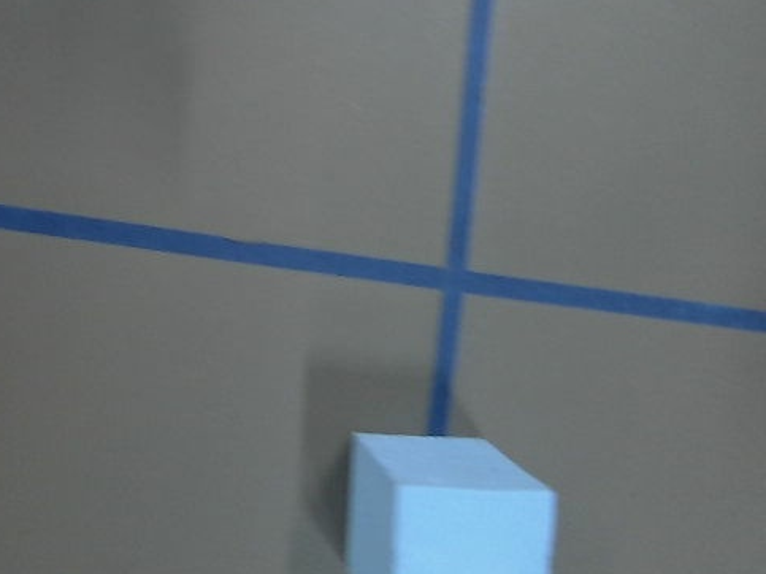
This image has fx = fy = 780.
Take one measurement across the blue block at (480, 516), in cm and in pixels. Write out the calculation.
True span ≈ 8.1 cm
Edge pixels: (349, 511), (555, 520)
Span in pixels = sqrt((555 - 349)^2 + (520 - 511)^2) = 206 px
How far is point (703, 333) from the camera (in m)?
0.352
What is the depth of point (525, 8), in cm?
33.7
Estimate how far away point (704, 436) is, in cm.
35.3
